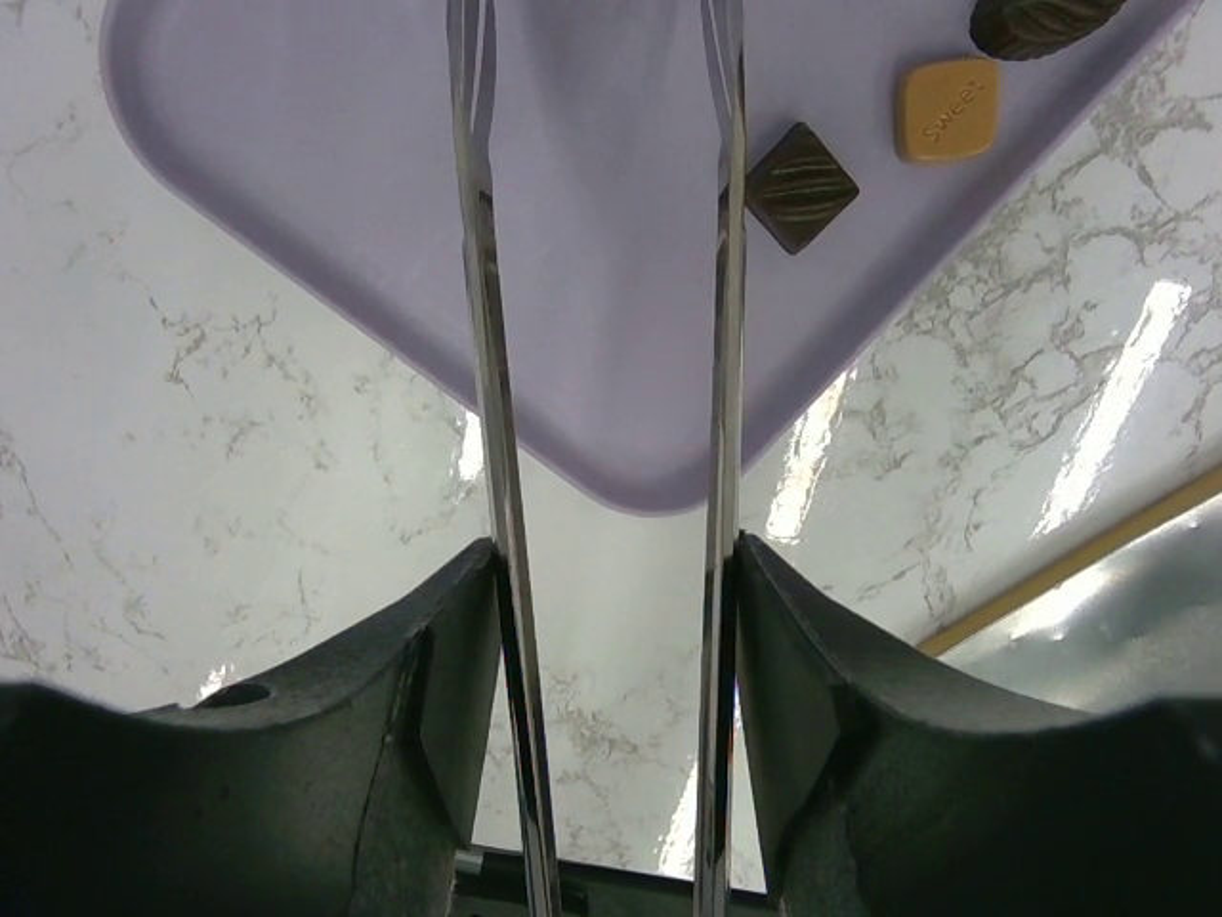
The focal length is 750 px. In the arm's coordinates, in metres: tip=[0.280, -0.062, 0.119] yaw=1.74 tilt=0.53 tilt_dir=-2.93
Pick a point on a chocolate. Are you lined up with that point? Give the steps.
Chocolate: pixel (799, 190)
Spot straight below the gripper: (624, 409)
Offset right in the picture ~ 0.049 m
Offset up in the picture ~ 0.069 m
Picture right, in the arm's axes = (cos(yaw), sin(yaw)) = (cos(1.74), sin(1.74)) = (-0.168, 0.986)
Picture up, in the arm's axes = (-sin(yaw), cos(yaw)) = (-0.986, -0.168)
Move = offset right * picture right + offset up * picture up = 0.049 * (-0.168, 0.986) + 0.069 * (-0.986, -0.168) = (-0.076, 0.037) m
New position = tip + move = (0.280, -0.062) + (-0.076, 0.037) = (0.204, -0.025) m
Length of the move = sqrt((-0.076)**2 + 0.037**2) = 0.085 m
Lined up (within 0.02 m)? 0.085 >= 0.02, so no
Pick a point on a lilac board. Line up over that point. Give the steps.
Lilac board: pixel (294, 115)
Spot straight below the gripper: (624, 409)
Offset right in the picture ~ -0.095 m
Offset up in the picture ~ 0.090 m
Picture right, in the arm's axes = (cos(yaw), sin(yaw)) = (cos(1.74), sin(1.74)) = (-0.168, 0.986)
Picture up, in the arm's axes = (-sin(yaw), cos(yaw)) = (-0.986, -0.168)
Move = offset right * picture right + offset up * picture up = -0.095 * (-0.168, 0.986) + 0.090 * (-0.986, -0.168) = (-0.073, -0.109) m
New position = tip + move = (0.280, -0.062) + (-0.073, -0.109) = (0.207, -0.171) m
Length of the move = sqrt((-0.073)**2 + (-0.109)**2) = 0.131 m
Lined up before moving (within 0.02 m)? 0.131 >= 0.02, so no
